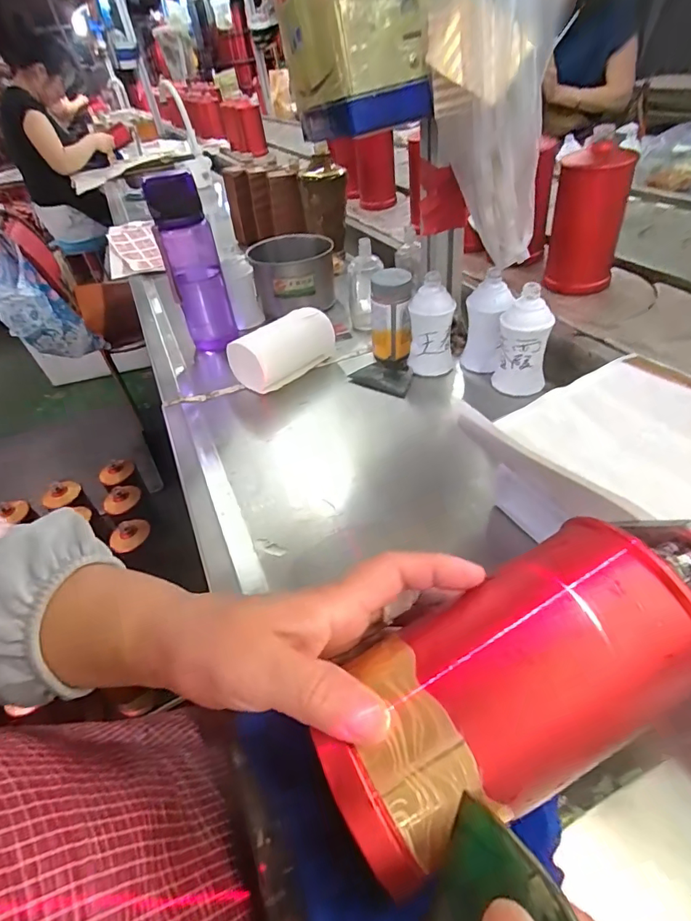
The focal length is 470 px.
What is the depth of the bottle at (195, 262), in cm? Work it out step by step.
Opposite edges: (166, 172), (217, 352)
Real size ≈ 25.9 cm
Size in pixels = √((217 - 166)² + (352 - 172)²) = 187 px
Depth = focal length · real size / size in pixels = 470 · 25.9 / 187 = 65.1 cm
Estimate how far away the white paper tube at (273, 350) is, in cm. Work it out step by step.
Opposite edges: (233, 375), (332, 326)
Real size ≈ 14.8 cm
Size in pixels = √((332 - 233)² + (375 - 326)²) = 110 px
Depth = focal length · real size / size in pixels = 470 · 14.8 / 110 = 63.2 cm
